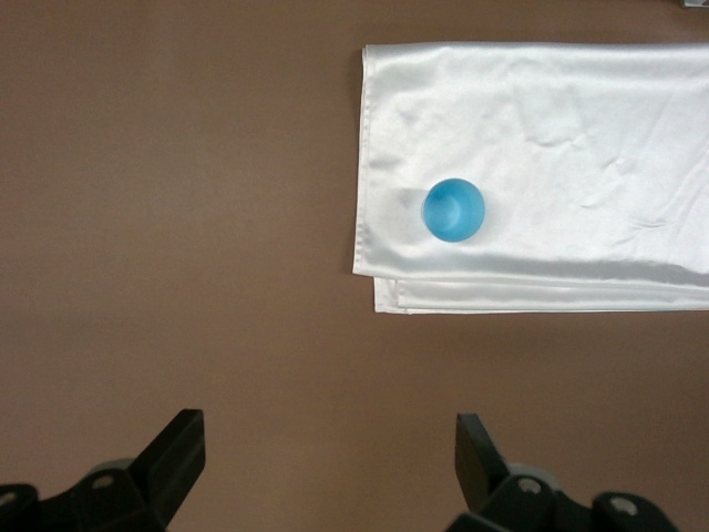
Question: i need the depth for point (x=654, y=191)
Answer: Point (x=654, y=191) sits about 0.585 meters away.

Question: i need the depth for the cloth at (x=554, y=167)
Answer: The cloth at (x=554, y=167) sits about 0.584 meters away.

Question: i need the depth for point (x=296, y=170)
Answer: Point (x=296, y=170) sits about 0.589 meters away.

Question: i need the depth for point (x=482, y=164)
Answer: Point (x=482, y=164) sits about 0.585 meters away.

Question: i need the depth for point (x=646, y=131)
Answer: Point (x=646, y=131) sits about 0.578 meters away.

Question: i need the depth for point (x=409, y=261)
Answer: Point (x=409, y=261) sits about 0.590 meters away.

